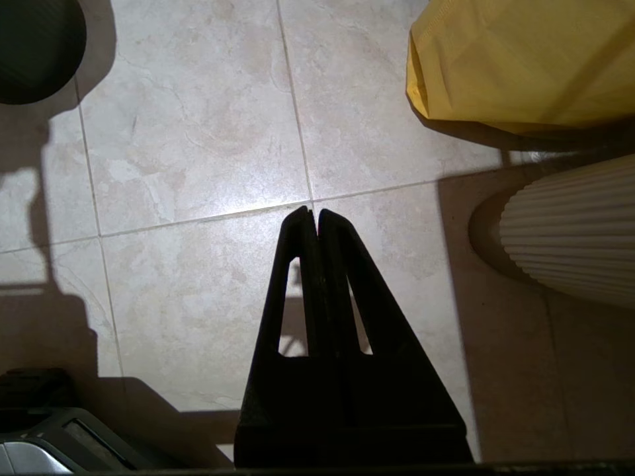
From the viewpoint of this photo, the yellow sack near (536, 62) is 41.0 cm away.
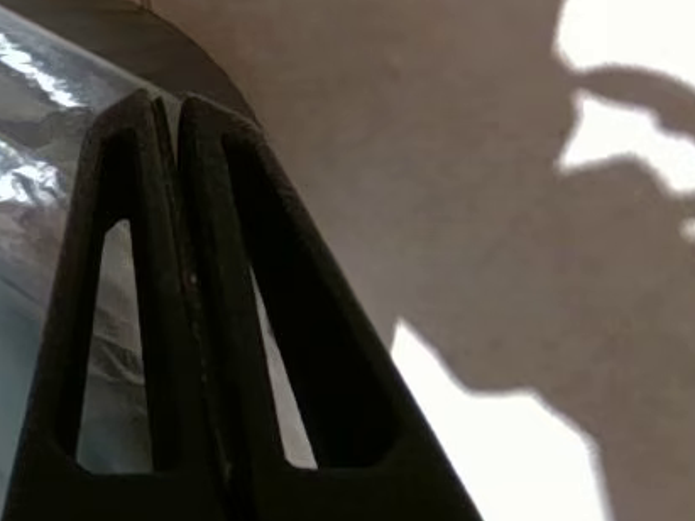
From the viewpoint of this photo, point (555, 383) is 40.9 cm away.
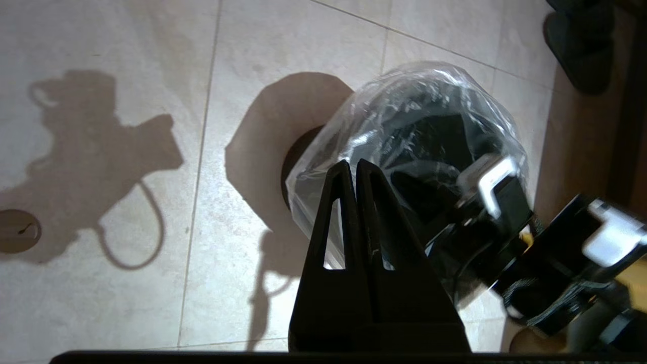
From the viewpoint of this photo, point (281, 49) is 55.6 cm away.
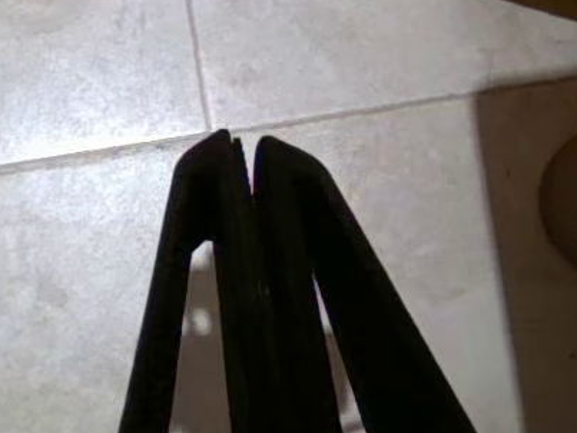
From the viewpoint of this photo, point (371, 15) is 61.6 cm away.
